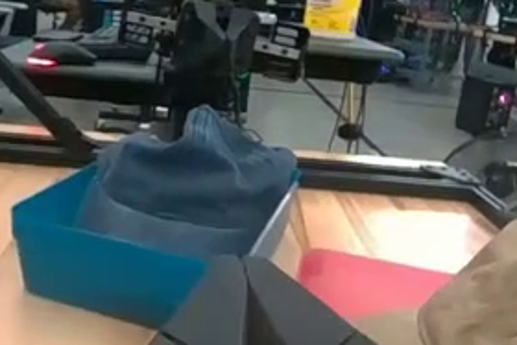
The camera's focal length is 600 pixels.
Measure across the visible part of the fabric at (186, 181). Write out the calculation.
Real span ≈ 16.1 cm
Opposite edges: (102, 153), (273, 210)
Span in pixels = √((273 - 102)² + (210 - 153)²) = 180 px
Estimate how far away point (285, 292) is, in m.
0.088
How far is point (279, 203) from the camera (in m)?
0.516
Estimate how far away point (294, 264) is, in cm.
56.5
